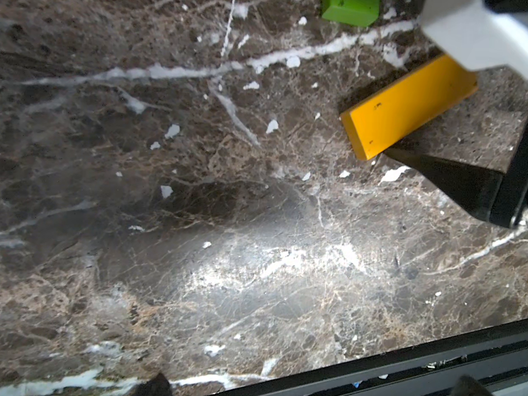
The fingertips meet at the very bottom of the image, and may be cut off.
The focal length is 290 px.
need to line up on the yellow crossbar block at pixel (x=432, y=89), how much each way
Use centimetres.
7.9 to the right and 8.0 up
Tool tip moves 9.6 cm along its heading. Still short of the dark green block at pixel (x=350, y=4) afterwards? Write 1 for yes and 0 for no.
1
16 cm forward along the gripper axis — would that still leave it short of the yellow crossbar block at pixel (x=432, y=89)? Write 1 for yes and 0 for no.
0
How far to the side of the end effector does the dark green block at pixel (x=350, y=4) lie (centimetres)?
2.4 to the right
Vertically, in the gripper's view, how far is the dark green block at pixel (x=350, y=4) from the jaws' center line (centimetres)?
11.9 up
